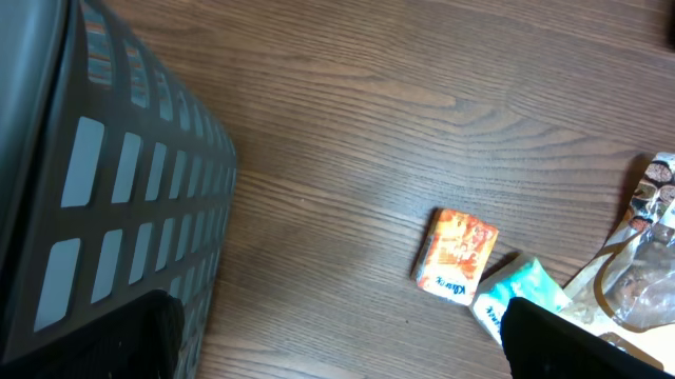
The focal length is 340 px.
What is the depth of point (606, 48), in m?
0.331
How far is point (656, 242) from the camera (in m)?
0.323
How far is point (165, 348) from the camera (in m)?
0.092
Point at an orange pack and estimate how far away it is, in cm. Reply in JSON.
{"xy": [456, 252], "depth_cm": 30.5}
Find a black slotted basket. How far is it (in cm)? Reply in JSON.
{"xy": [118, 166], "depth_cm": 11.9}
